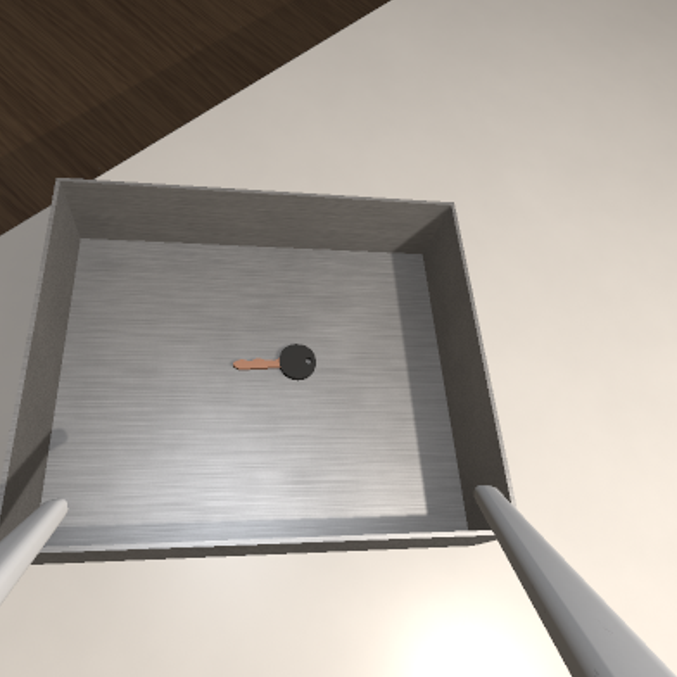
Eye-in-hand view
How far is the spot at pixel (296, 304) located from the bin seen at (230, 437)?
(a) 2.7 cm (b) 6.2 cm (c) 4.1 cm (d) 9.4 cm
d
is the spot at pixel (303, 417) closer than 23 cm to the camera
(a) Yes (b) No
b
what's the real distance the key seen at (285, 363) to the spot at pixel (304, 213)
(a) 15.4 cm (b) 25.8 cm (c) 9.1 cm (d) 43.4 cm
c
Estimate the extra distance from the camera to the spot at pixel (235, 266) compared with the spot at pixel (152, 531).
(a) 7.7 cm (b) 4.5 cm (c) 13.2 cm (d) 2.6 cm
a
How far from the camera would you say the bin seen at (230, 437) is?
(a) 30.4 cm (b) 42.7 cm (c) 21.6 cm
a
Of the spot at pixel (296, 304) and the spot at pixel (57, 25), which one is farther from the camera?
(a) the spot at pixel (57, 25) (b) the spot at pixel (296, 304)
a
